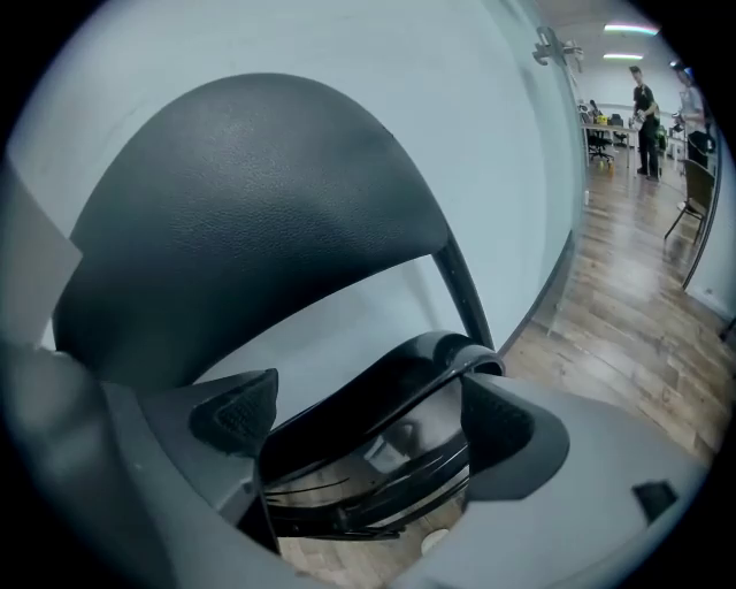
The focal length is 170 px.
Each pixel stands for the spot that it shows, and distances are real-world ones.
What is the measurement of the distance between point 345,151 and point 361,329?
0.593 feet

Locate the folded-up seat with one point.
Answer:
(378, 396)

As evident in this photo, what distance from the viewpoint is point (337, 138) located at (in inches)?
3.01

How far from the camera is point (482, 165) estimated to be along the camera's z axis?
20.2 centimetres

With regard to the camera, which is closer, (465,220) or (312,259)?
(312,259)

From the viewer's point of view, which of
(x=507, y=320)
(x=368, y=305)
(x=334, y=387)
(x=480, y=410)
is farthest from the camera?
(x=507, y=320)

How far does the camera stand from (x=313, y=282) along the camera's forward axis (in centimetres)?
10.0

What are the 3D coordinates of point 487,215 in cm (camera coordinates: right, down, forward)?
(19.9, -12.7, 24.4)

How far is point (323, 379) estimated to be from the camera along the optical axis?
21.3cm

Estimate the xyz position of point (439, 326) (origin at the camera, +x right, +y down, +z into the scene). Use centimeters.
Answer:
(12.6, 6.1, 28.9)

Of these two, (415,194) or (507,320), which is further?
(507,320)

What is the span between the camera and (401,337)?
0.252 m

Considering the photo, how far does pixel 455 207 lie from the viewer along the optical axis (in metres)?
0.208

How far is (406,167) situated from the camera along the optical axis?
95mm

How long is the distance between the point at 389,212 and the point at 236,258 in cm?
9.0

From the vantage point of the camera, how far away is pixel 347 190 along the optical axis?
87 millimetres

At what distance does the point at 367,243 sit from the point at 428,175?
147 mm

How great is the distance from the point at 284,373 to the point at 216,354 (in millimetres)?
105
